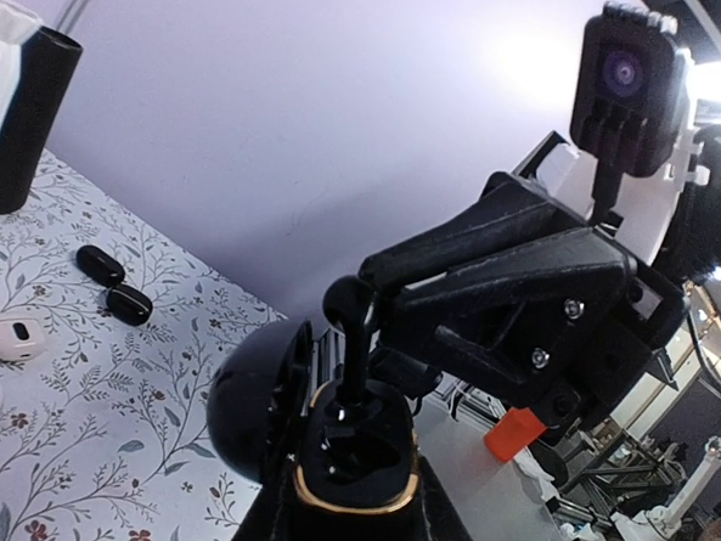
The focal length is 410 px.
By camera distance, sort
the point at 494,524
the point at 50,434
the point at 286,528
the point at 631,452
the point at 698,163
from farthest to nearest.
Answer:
1. the point at 631,452
2. the point at 494,524
3. the point at 50,434
4. the point at 698,163
5. the point at 286,528

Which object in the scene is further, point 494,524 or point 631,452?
point 631,452

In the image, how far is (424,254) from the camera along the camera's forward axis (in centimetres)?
11.0

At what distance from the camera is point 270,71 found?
0.600 metres

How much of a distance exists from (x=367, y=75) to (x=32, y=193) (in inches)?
21.00

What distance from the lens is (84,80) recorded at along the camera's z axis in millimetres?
573

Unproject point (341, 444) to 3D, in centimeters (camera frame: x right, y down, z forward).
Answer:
(-0.4, 3.5, 7.8)

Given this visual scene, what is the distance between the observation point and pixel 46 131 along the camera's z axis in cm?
36.4

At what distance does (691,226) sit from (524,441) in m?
0.687

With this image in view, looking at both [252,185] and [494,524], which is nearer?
[494,524]

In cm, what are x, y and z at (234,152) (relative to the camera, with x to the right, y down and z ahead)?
(-20.6, -19.2, 63.6)

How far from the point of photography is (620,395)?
12.3 cm

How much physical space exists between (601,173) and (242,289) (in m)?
0.649

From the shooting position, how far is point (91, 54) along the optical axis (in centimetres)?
56.0

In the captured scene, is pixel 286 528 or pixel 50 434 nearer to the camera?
pixel 286 528

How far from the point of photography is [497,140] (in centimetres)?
65.6

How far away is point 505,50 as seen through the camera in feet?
1.990

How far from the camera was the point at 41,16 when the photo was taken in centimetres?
46.4

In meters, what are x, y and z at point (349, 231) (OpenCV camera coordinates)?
(-0.018, -0.065, 0.690)

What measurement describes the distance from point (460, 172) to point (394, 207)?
0.127m

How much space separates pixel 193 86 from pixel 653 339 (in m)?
0.690

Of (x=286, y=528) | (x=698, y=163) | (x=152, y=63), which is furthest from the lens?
(x=152, y=63)

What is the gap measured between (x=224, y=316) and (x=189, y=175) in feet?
0.855
